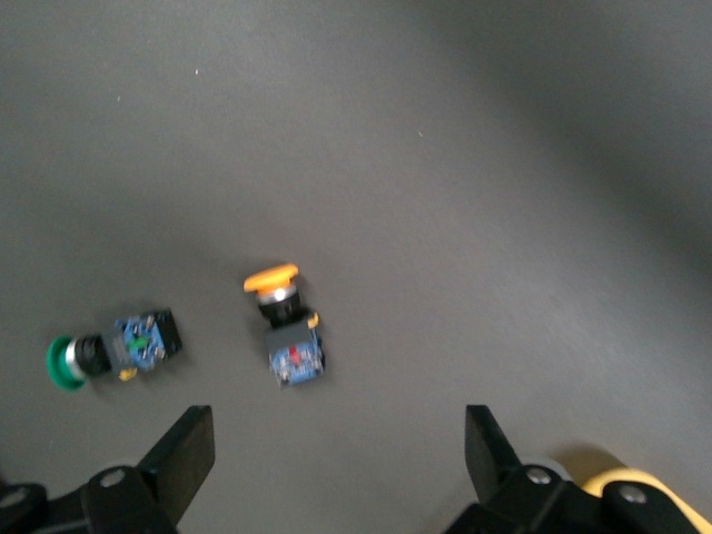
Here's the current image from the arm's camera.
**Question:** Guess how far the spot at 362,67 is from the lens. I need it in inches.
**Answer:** I'd estimate 12.2 in.

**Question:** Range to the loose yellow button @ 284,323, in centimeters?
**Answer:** About 30.3 cm.

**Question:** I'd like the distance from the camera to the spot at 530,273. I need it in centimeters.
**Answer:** That's 32.6 cm.

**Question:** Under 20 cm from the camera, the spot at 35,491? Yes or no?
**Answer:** Yes.

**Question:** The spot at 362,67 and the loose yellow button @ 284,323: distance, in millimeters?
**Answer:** Roughly 192 mm in a straight line.

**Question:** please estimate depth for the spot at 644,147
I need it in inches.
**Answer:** That's 12.6 in.

